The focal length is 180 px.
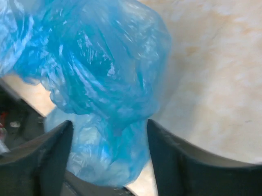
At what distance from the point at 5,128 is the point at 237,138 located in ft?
1.444

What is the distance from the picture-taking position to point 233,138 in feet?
0.686

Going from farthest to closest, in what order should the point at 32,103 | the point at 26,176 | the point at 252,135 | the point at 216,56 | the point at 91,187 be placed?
1. the point at 32,103
2. the point at 91,187
3. the point at 216,56
4. the point at 252,135
5. the point at 26,176

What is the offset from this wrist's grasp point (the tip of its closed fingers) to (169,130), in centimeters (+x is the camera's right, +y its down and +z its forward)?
(6.9, 2.2, 9.0)

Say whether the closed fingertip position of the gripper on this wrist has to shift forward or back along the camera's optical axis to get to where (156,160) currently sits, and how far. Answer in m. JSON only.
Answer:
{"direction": "back", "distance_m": 0.029}

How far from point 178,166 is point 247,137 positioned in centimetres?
16.3

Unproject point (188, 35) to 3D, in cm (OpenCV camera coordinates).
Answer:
(7.5, -8.3, 24.2)

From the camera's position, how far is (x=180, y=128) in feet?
0.765

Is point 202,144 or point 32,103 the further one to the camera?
point 32,103

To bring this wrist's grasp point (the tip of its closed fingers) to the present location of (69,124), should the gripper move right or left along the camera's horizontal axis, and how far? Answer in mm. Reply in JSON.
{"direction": "left", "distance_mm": 29}

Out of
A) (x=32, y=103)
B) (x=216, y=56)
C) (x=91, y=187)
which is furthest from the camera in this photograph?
(x=32, y=103)

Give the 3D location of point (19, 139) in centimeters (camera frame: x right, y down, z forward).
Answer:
(-23.7, 9.0, 35.4)

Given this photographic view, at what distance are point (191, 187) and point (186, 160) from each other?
0.41 inches

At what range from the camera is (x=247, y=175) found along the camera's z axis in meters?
0.046

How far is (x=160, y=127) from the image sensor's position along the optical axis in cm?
12.5

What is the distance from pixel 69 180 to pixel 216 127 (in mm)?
241

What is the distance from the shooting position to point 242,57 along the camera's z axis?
0.703ft

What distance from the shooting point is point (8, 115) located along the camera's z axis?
37.3cm

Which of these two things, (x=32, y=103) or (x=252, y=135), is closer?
(x=252, y=135)

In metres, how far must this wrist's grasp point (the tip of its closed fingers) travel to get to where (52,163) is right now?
0.062

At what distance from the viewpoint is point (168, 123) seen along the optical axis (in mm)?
240

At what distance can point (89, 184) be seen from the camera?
0.900 ft

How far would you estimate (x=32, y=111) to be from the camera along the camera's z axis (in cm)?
35.1

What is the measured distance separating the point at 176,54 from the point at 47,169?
212 mm

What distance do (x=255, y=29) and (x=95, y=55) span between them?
0.624 feet

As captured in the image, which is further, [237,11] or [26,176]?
[237,11]

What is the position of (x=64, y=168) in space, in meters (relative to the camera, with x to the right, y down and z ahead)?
(-0.046, 0.049, 0.118)
